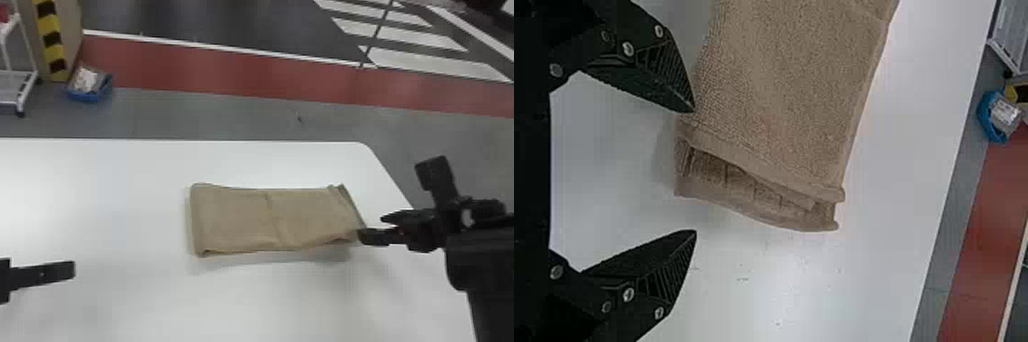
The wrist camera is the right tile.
Range to the blue bin at column 987, row 133, in cm?
197 centimeters
I'm curious how wide the blue bin at column 987, row 133 is. In cm, please.
29 centimeters
